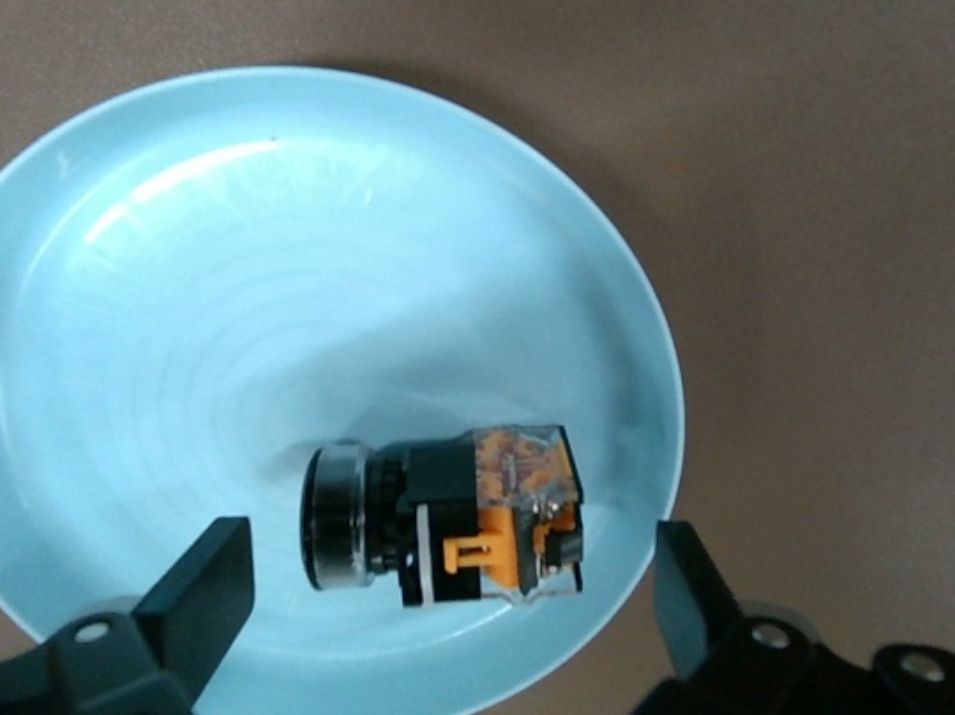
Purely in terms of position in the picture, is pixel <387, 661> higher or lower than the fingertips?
lower
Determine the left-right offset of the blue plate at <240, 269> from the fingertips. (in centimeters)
left by 5.2 cm
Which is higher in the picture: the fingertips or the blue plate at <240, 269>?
the blue plate at <240, 269>
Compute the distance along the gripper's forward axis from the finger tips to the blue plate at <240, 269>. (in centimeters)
roughly 0.7 cm
